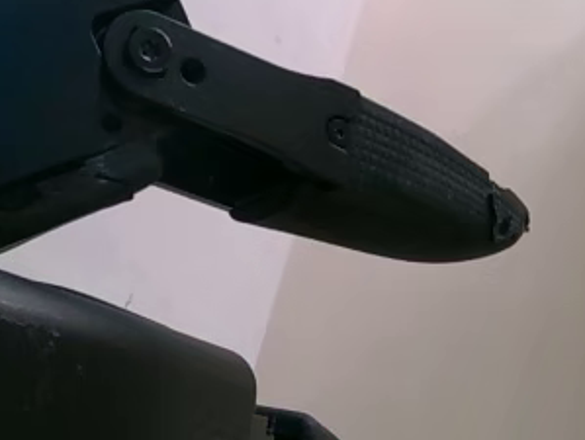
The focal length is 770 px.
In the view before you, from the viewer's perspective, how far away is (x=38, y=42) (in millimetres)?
82

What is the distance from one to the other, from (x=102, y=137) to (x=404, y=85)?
2.286 ft

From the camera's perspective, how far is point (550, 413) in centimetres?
62.7

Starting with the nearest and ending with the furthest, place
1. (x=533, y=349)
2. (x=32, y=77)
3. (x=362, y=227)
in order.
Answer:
(x=32, y=77) → (x=362, y=227) → (x=533, y=349)

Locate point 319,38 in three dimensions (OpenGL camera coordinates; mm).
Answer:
(19, 133, -561)

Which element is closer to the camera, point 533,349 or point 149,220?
point 149,220

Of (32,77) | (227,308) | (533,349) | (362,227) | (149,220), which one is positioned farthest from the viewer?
(533,349)

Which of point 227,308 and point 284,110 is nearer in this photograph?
point 284,110

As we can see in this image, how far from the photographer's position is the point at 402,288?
68.5 centimetres

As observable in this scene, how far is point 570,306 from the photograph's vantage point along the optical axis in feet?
2.15

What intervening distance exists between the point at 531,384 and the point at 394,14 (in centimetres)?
38.1

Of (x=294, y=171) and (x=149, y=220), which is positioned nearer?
(x=294, y=171)

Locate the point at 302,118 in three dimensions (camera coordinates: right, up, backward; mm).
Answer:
(1, 13, -96)

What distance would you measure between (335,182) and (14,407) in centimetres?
4.7

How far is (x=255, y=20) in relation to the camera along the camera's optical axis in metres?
0.47

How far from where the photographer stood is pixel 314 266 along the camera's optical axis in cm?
70.7

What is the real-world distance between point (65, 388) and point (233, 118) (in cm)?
3.8

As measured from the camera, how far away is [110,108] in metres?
0.09

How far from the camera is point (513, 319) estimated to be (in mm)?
658

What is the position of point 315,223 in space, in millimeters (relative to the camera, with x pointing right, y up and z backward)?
(3, 0, -104)

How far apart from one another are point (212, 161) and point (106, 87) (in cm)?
1.7

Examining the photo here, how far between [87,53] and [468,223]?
56 millimetres

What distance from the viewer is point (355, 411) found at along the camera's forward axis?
25.73 inches
